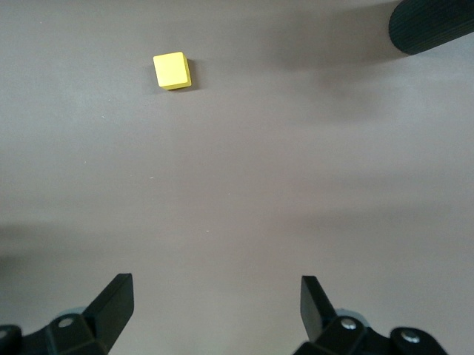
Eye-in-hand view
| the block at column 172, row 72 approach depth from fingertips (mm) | 334 |
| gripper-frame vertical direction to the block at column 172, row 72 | up |
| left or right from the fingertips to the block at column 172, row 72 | left |
